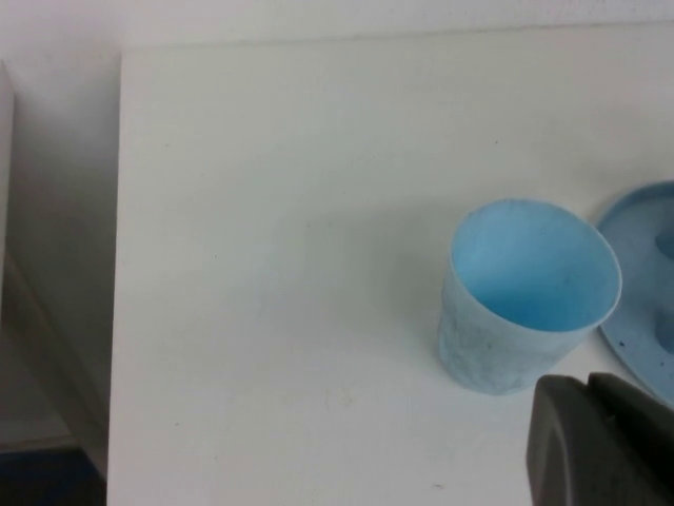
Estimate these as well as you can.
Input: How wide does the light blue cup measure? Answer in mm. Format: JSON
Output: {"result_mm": 77}
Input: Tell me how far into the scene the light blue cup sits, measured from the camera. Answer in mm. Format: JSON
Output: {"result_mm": 356}
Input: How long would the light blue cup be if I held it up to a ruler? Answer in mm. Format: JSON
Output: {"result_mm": 109}
